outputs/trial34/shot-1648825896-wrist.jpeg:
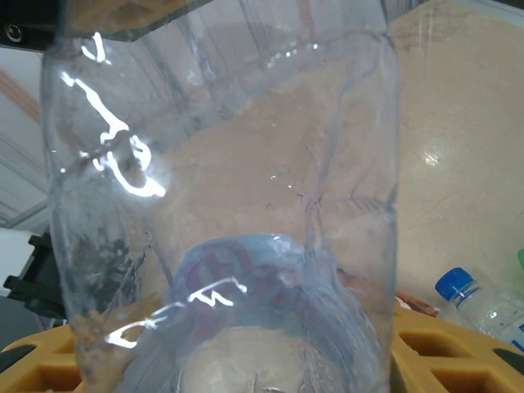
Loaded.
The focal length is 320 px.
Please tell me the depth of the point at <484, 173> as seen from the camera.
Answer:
That's 38.7 centimetres.
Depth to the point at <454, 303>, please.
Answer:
It's roughly 29.6 centimetres from the lens.
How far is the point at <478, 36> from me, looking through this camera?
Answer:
Roughly 51.9 centimetres.
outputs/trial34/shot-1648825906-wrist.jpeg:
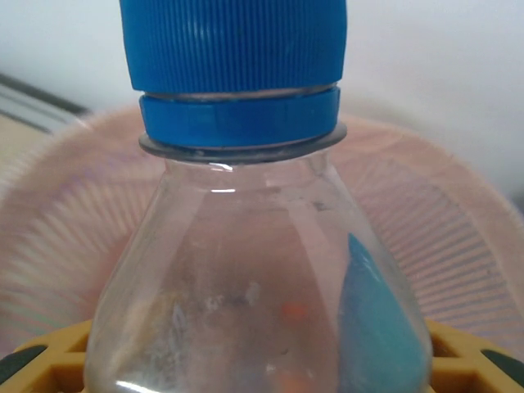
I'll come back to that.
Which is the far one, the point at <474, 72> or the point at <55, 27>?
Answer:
The point at <55, 27>, it's more distant.
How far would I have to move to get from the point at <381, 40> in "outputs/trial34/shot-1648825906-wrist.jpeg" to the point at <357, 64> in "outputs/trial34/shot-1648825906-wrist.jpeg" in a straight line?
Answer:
That's roughly 3.4 centimetres.
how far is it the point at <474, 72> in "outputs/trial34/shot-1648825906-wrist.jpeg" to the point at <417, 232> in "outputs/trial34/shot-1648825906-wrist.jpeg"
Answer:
That's roughly 18.9 centimetres.
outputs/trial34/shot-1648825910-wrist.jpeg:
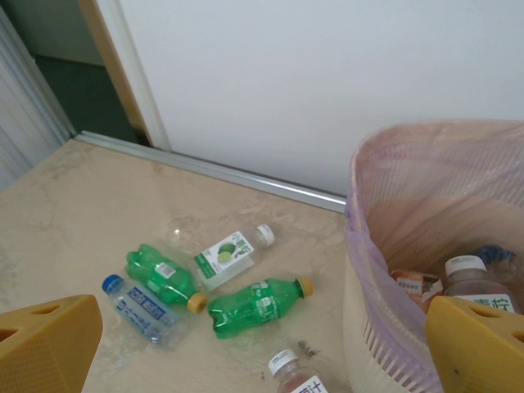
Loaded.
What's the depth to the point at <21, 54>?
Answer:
76.6 centimetres from the camera.
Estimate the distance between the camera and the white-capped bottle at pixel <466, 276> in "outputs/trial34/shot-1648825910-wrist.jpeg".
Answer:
The camera is 36.3 centimetres from the white-capped bottle at pixel <466, 276> in "outputs/trial34/shot-1648825910-wrist.jpeg".
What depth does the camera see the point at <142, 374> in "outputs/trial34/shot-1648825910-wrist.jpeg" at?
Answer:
Depth: 46.6 centimetres.
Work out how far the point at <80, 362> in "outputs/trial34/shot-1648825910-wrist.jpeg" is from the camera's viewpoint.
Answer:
Looks like 8.6 centimetres.
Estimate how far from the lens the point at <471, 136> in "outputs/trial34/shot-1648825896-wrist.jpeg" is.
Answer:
Maybe 42.1 centimetres.
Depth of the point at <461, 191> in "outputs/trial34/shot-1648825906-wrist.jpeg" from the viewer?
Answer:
The point at <461, 191> in "outputs/trial34/shot-1648825906-wrist.jpeg" sits about 18.5 centimetres away.
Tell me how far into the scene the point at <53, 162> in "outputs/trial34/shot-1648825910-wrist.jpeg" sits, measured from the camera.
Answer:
Estimated at 83.2 centimetres.
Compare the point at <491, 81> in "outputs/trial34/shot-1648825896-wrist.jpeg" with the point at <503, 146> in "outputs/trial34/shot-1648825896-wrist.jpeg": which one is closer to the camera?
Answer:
the point at <503, 146> in "outputs/trial34/shot-1648825896-wrist.jpeg"
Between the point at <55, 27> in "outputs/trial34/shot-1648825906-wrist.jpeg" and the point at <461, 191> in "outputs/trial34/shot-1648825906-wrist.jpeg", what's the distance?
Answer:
Roughly 51.7 centimetres in a straight line.
